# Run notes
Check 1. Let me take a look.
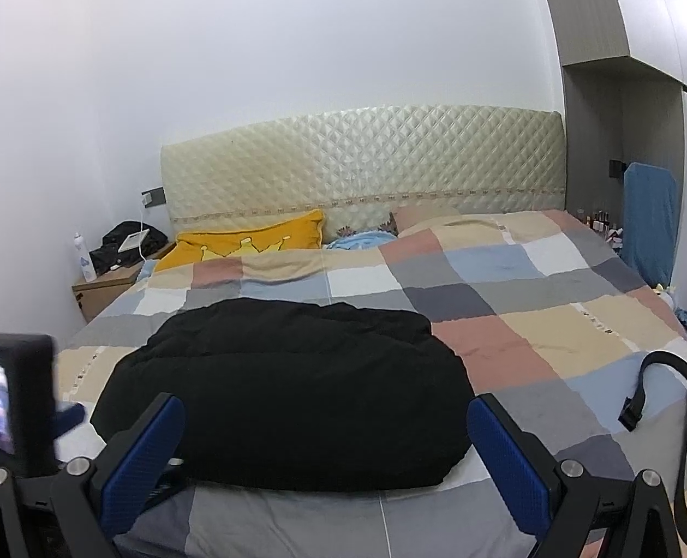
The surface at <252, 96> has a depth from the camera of 4.0 ft.
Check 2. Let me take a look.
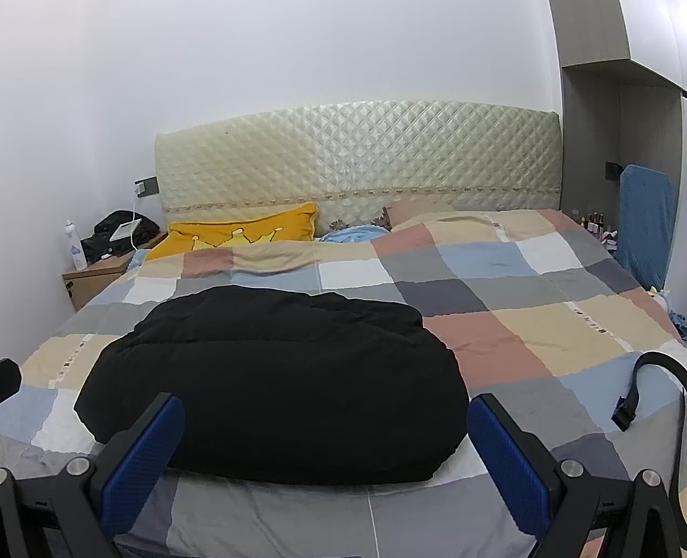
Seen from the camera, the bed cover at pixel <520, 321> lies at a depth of 2.1 ft.
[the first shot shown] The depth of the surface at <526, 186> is 3.9 ft.
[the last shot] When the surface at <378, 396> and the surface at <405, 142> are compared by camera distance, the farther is the surface at <405, 142>.
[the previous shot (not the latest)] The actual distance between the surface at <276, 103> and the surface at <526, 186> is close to 3.5 ft.
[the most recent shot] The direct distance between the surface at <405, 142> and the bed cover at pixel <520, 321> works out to 2.7 ft.
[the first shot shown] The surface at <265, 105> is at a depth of 4.0 ft.
